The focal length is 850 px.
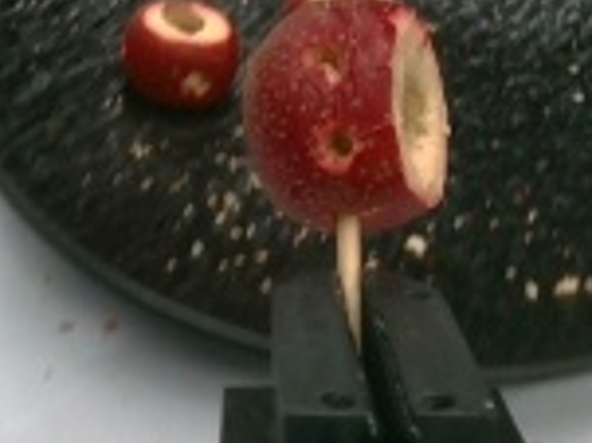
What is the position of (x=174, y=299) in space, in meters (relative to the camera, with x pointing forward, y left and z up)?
(0.157, 0.023, -0.015)

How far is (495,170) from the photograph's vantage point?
8.66 inches

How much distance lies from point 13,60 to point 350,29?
0.144 metres

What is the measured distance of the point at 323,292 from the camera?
100 mm

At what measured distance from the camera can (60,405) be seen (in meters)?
0.163

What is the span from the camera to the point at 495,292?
0.182 m

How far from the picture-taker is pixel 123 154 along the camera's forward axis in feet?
0.647

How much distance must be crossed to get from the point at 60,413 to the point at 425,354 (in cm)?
10.0

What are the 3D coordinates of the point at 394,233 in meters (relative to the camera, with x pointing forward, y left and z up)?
(0.196, -0.022, -0.003)

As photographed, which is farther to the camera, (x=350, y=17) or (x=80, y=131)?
(x=80, y=131)

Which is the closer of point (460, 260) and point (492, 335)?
point (492, 335)

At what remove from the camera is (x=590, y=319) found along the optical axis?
17.4 cm

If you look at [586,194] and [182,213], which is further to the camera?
[586,194]

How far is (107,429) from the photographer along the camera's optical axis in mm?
161

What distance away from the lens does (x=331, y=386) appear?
0.263ft

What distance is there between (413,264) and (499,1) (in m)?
0.121

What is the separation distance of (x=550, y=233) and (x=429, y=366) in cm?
12.8
